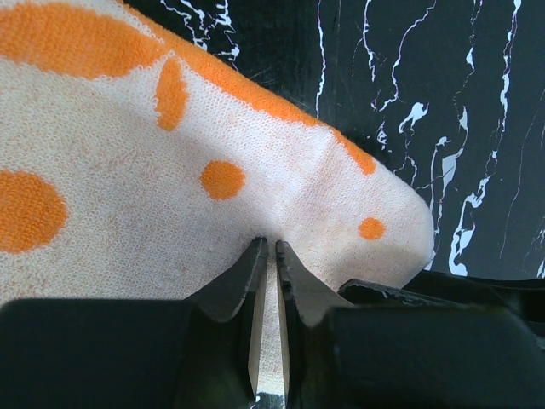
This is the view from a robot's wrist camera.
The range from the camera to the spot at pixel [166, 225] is 11.5 cm.
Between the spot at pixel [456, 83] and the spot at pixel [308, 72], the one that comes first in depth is the spot at pixel [308, 72].
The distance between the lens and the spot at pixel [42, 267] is 10.0 cm.
